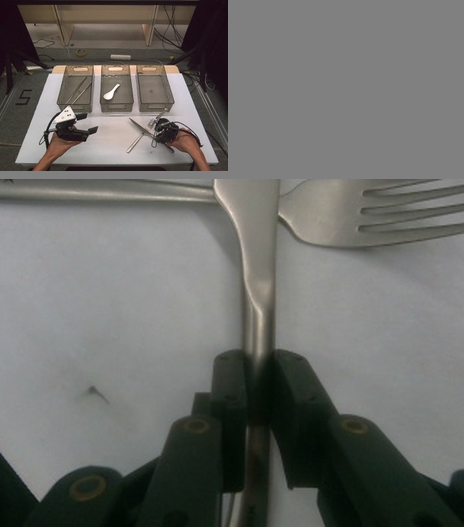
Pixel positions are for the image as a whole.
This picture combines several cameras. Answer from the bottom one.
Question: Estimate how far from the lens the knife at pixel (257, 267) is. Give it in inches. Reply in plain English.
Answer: In this image, the depth of the knife at pixel (257, 267) is roughly 3.6 inches.

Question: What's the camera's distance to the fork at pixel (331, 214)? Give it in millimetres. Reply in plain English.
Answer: The depth of the fork at pixel (331, 214) is 109 millimetres.

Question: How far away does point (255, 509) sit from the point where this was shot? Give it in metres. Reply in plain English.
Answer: In camera coordinates, point (255, 509) has a depth of 0.095 metres.

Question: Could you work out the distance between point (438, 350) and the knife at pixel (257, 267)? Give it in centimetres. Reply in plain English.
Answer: A straight line from point (438, 350) to the knife at pixel (257, 267) would be 7.5 centimetres long.

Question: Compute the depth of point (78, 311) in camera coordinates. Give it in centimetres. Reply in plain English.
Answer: The camera is separated from point (78, 311) by 11.8 centimetres.

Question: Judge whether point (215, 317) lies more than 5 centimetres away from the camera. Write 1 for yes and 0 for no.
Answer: 1

